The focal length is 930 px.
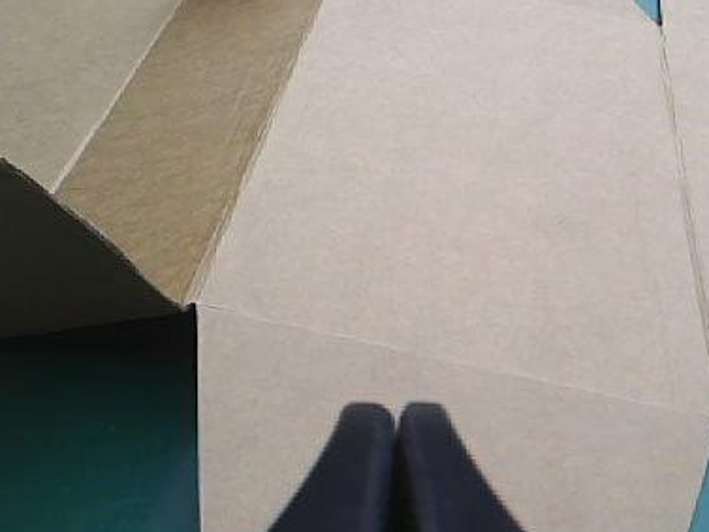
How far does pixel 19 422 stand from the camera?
0.32 m

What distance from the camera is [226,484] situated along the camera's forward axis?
0.990 feet

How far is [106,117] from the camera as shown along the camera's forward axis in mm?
446

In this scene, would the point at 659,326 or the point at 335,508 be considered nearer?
the point at 335,508

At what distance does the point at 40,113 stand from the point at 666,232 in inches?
11.54

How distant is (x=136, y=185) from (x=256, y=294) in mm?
83

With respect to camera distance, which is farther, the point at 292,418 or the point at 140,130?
the point at 140,130

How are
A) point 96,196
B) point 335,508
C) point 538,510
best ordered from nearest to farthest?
point 335,508 < point 538,510 < point 96,196

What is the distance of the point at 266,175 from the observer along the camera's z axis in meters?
0.42

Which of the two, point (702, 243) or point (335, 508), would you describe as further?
point (702, 243)

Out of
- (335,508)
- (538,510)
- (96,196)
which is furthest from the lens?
(96,196)

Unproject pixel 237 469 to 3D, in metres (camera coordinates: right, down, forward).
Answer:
(-0.038, 0.066, 0.306)

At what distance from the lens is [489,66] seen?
1.584ft

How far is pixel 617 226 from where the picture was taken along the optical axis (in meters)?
0.39

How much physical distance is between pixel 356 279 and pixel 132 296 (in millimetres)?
90

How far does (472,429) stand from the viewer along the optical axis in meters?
0.32

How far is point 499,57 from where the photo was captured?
48.9cm

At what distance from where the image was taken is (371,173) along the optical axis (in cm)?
41.8

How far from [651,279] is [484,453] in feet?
0.37

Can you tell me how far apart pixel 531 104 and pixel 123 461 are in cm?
26.2

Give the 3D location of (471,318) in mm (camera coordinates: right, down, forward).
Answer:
(44, 20, 353)

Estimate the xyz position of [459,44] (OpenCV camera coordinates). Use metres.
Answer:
(0.057, -0.121, 0.498)

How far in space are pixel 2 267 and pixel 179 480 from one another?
0.09m
